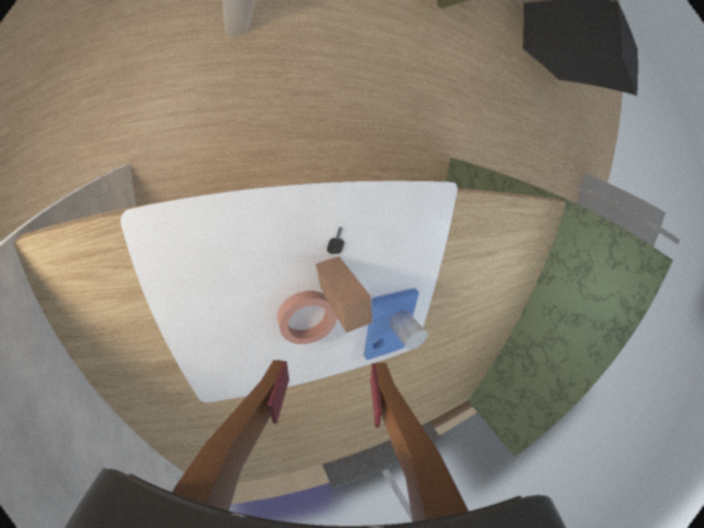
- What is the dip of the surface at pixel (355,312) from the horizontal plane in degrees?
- 0 degrees
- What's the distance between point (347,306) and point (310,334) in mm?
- 172 millimeters
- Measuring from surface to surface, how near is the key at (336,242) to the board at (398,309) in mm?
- 132 millimeters
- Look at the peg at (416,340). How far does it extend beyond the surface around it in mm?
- 68 millimeters
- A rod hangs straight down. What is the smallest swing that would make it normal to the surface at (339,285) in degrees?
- 90 degrees
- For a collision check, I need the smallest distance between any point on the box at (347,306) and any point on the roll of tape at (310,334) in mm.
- 7 millimeters
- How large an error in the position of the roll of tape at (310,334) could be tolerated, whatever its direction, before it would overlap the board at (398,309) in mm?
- 81 millimeters
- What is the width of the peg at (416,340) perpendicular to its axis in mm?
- 52 millimeters
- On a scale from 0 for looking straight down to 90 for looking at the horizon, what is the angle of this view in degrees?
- 39 degrees
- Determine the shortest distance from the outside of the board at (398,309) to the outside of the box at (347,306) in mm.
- 83 millimeters
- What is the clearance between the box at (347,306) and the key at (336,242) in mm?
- 5 millimeters
